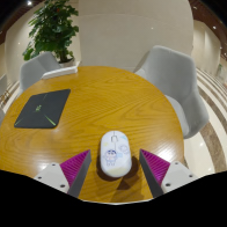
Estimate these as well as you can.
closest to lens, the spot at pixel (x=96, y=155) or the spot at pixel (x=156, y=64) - The spot at pixel (x=96, y=155)
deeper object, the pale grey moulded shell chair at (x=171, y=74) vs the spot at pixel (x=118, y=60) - The spot at pixel (x=118, y=60)
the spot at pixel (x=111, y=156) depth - 7 in
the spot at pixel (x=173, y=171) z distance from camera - 3 in
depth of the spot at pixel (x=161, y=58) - 31 in
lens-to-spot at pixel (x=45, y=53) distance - 33 in
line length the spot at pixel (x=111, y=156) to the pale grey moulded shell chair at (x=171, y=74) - 39 in
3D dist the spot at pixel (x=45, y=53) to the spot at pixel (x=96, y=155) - 51 in
